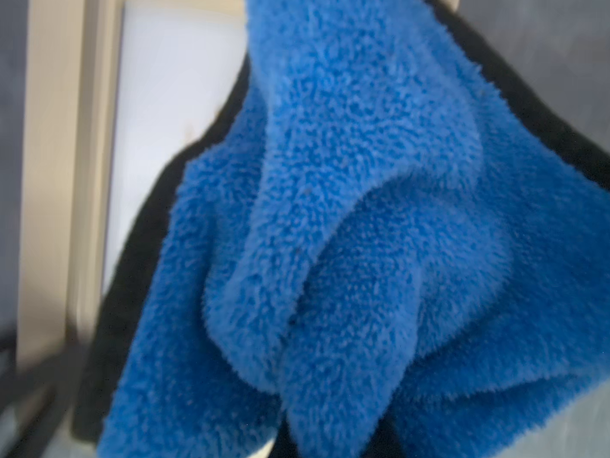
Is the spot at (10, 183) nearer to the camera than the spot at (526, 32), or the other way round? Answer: spot at (526, 32)
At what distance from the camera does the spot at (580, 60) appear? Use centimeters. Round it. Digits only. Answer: 10
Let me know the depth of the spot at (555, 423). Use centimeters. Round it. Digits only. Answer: 12
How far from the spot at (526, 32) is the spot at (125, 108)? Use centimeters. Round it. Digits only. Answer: 17
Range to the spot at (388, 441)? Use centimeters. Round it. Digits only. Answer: 6
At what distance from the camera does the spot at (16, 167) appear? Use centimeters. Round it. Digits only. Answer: 14
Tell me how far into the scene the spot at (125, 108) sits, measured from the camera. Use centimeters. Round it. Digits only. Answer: 13
